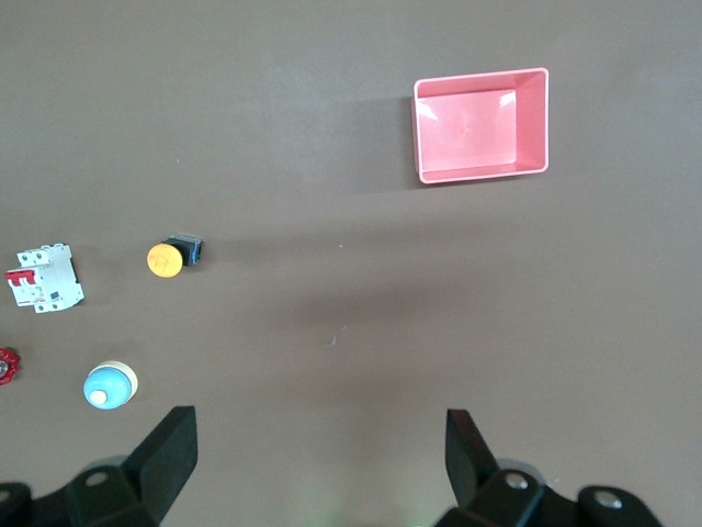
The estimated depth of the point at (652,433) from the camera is 25.2 in.
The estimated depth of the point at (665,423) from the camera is 25.1 in.
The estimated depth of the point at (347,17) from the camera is 19.4 in.
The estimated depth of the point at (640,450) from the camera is 25.5 in.
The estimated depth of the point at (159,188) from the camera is 21.1 in.
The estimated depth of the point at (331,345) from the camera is 23.3 in.
